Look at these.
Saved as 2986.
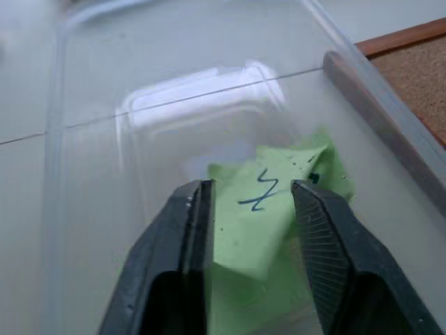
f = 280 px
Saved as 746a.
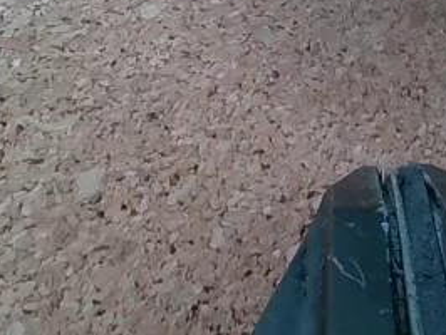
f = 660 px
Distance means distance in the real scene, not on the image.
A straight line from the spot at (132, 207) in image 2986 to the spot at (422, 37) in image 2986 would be 22.3cm long.
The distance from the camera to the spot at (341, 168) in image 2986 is 14.6cm.
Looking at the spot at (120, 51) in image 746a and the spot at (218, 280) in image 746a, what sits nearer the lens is the spot at (218, 280) in image 746a.
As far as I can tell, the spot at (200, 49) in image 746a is 12.2cm from the camera.
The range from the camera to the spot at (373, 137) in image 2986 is 15.3cm.
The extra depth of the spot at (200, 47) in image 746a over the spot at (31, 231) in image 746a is 2.4cm.
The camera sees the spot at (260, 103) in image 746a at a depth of 11.6cm.
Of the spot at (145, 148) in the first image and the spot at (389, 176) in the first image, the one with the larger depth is the spot at (145, 148) in the first image.
